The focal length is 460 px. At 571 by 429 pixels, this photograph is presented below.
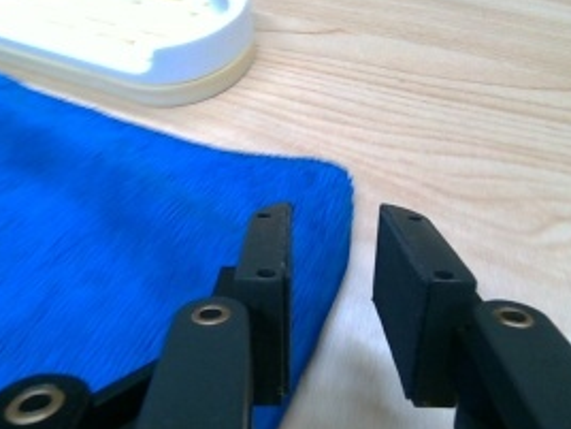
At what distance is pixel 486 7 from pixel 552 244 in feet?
0.422

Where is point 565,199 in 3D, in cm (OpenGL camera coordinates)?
(9.2, 0.5, -14.9)

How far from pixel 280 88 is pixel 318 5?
0.202 feet

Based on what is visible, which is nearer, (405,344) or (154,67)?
(405,344)

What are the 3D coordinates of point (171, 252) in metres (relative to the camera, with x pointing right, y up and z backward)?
(-0.035, -0.012, -0.142)

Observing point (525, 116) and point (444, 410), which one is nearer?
point (444, 410)

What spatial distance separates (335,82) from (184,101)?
0.061 m

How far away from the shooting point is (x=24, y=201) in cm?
16.0

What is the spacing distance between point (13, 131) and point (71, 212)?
0.047 meters

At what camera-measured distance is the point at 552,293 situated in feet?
0.427

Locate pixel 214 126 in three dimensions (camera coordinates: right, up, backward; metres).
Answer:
(-0.027, 0.033, -0.179)

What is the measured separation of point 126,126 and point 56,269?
6.1 centimetres

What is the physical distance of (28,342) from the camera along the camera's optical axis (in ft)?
0.431

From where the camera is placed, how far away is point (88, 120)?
6.99 inches

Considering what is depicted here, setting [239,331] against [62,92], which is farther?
[62,92]

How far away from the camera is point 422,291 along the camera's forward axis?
75 mm

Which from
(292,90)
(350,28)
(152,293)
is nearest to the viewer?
(152,293)

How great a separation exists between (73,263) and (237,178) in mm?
58

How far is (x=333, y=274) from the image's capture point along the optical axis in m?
0.134

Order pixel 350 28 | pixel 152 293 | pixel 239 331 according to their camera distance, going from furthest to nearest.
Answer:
pixel 350 28 → pixel 152 293 → pixel 239 331

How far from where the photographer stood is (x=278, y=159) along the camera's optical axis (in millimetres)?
162

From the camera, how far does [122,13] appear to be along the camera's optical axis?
0.207 metres

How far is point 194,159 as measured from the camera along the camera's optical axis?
165mm
